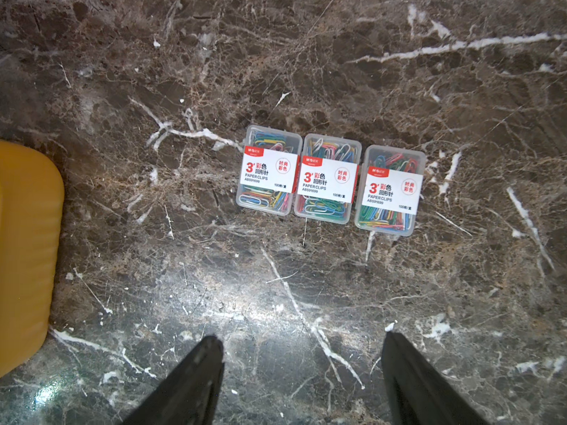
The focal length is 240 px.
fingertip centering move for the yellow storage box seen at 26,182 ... 25 cm to the left, 2 cm up
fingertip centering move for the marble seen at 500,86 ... 18 cm to the right, 9 cm up
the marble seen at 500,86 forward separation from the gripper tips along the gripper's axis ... 18 cm
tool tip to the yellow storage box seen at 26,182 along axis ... 13 cm
